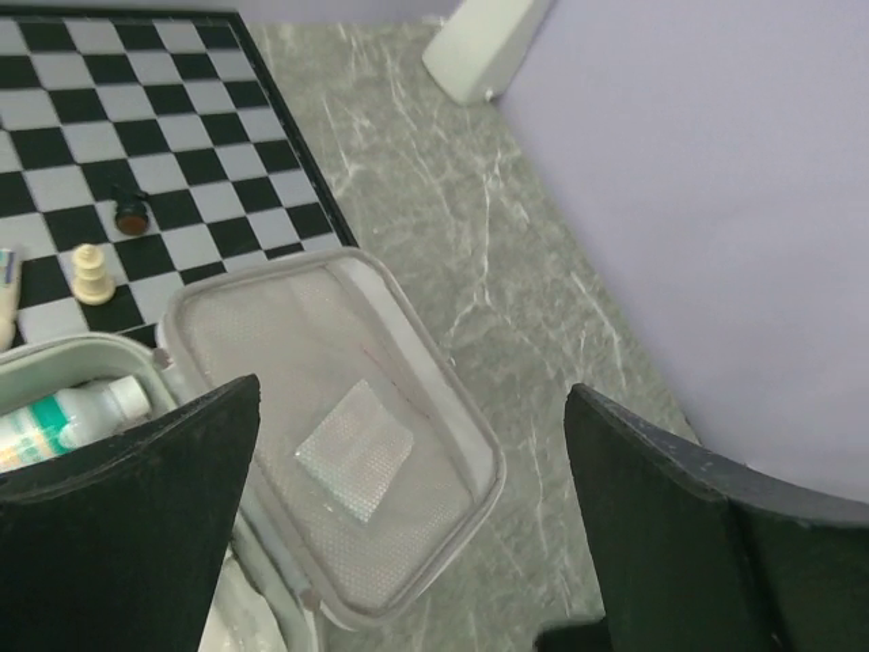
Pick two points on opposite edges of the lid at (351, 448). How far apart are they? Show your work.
Real size: about 25.4 cm
Opposite edges: (237, 271), (434, 576)
Size in the image = sqrt((434 - 237)^2 + (576 - 271)^2) = 363 px
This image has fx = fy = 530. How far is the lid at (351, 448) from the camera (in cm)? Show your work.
Distance = focal length * real size / size in the image = 530 * 25.4 / 363 = 37.1 cm
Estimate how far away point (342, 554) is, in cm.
32.8
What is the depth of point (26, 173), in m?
0.390
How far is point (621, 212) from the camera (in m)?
0.664
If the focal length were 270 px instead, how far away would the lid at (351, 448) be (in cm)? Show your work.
Distance = focal length * real size / size in the image = 270 * 25.4 / 363 = 18.9 cm
